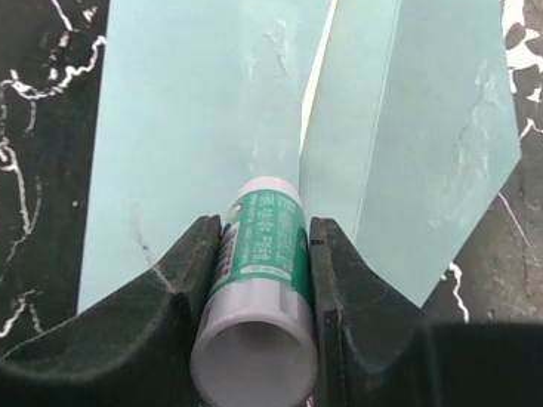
1. Say whether point (505, 170) is located less than 0.5 metres from the camera that shot this. (Y/N)
Y
2. Work out how far point (92, 379) is from the camera's viewpoint.
Somewhere near 0.056 metres.
3. How much distance separates the camera from point (484, 249)?
Roughly 0.243 metres from the viewpoint.
4. Distance to point (346, 151) exceeds distance to point (167, 283) by how much?
Just about 0.141 metres.
